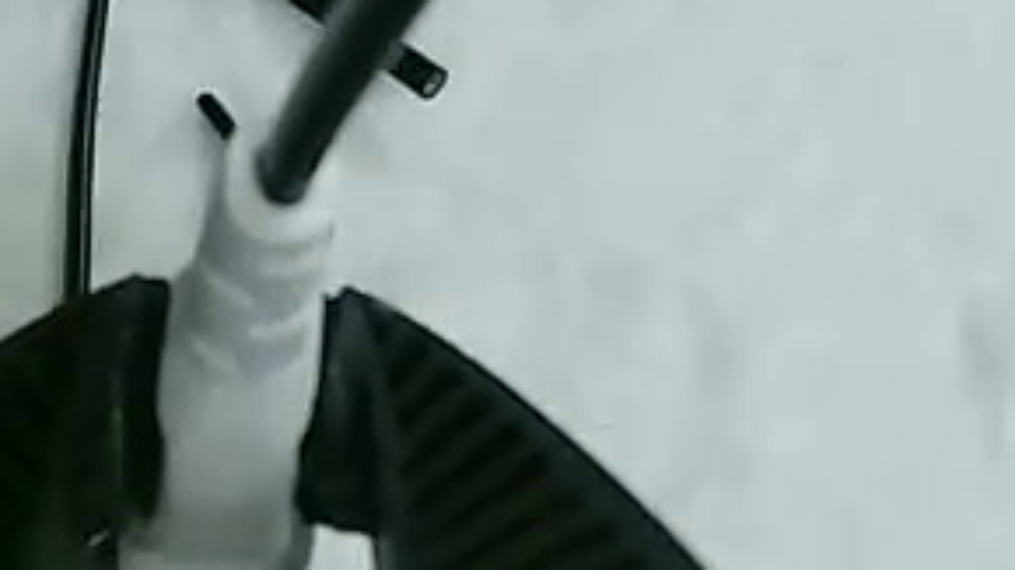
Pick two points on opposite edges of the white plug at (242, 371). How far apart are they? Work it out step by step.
Real size: about 1.3 cm
Opposite edges: (162, 356), (317, 386)
Size in pixels = sqrt((317 - 162)^2 + (386 - 356)^2) = 158 px
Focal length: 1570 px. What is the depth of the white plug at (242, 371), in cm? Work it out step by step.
Distance = focal length * real size / size in pixels = 1570 * 1.3 / 158 = 12.9 cm
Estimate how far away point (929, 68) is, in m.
0.238
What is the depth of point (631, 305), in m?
0.230
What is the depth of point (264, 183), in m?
0.118
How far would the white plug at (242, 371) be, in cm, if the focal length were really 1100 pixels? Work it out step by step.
Distance = focal length * real size / size in pixels = 1100 * 1.3 / 158 = 9.1 cm
